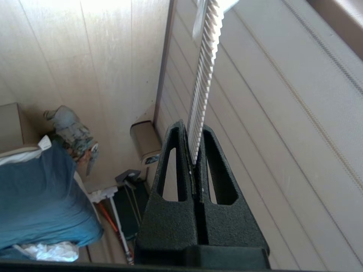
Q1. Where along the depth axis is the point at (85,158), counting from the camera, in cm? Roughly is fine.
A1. 175 centimeters.

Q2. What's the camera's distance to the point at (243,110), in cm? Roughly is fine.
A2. 79 centimeters.

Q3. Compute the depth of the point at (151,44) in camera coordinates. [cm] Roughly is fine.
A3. 119 centimeters.

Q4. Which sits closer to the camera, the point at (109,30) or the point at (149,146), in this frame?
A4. The point at (109,30).

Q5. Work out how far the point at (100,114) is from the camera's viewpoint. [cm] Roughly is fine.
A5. 149 centimeters.

